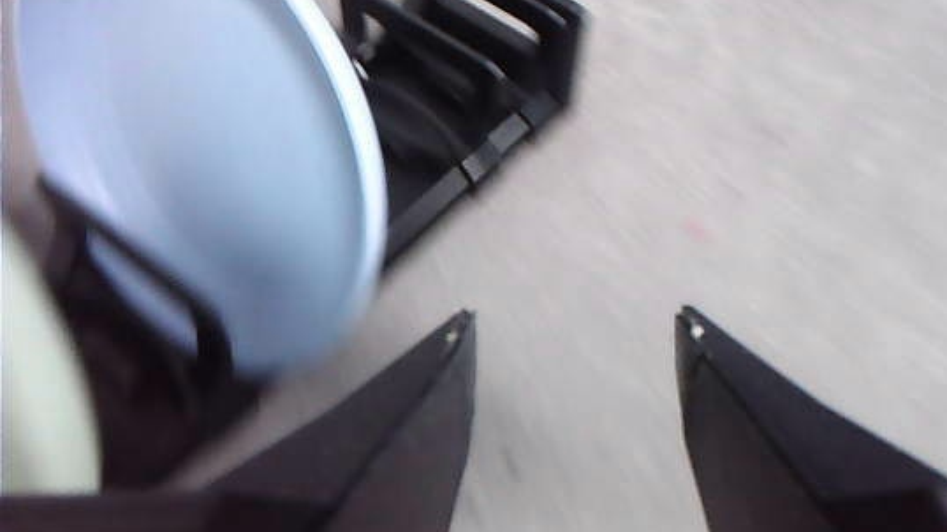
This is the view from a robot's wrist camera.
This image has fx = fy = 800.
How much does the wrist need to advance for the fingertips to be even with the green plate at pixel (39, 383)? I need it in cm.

6.2 centimeters along the approach axis.

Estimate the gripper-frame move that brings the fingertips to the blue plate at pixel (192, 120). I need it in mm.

The fingertips will meet the blue plate at pixel (192, 120) after a gripper-frame move of 156 millimeters to the left, 22 millimeters down and 198 millimeters forward.

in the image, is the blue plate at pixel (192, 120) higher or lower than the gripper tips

The blue plate at pixel (192, 120) is higher in the image.

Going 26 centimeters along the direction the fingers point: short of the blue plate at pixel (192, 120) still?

No.

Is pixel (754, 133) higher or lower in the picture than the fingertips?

Pixel (754, 133) is higher in the picture.

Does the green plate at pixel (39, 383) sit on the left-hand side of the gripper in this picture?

Yes.

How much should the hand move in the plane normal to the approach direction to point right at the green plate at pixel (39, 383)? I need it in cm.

The gripper should go 14.0 centimeters to the left and 5.3 centimeters down.

